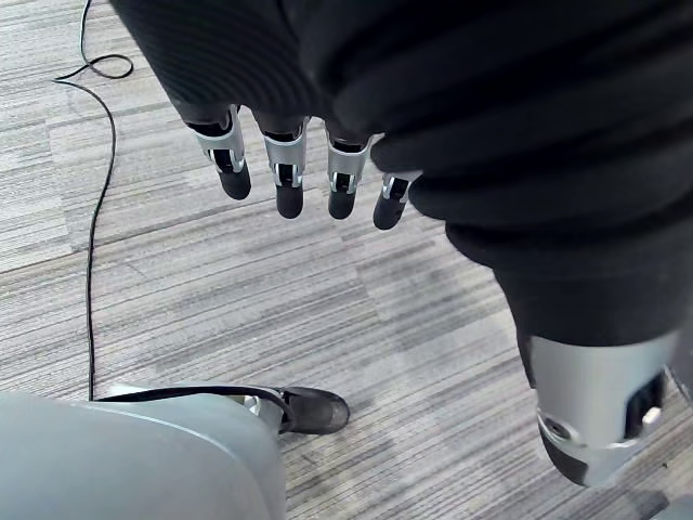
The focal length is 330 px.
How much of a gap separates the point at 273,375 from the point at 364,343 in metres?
0.157

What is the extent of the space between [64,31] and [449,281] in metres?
0.988

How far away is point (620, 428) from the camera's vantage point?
89mm

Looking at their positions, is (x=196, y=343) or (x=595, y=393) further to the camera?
(x=196, y=343)

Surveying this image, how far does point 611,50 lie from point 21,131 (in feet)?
2.885

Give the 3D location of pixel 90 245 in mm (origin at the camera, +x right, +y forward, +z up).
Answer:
(-451, 559, 43)

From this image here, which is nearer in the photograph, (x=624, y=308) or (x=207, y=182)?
(x=624, y=308)

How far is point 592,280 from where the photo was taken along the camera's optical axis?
6.9cm

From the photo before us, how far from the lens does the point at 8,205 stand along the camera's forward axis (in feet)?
1.786

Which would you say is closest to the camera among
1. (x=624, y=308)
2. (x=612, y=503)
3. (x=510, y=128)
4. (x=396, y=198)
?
(x=510, y=128)

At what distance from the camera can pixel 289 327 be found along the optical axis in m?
0.558

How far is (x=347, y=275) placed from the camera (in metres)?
0.606

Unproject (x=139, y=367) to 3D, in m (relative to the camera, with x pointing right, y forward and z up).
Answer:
(-0.334, 0.508, -0.151)

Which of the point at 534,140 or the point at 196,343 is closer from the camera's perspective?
the point at 534,140

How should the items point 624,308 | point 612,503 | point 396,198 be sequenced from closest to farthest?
point 624,308 → point 396,198 → point 612,503

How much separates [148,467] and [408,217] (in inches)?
23.62

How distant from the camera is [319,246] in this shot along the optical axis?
0.623 metres

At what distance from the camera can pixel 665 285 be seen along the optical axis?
65 mm

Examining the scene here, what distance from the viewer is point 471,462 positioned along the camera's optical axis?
509mm

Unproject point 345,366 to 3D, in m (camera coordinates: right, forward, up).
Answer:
(-0.015, 0.543, -0.160)

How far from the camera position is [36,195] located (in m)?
0.557

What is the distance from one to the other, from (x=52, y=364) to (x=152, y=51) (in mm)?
626

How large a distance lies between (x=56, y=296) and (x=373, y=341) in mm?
513
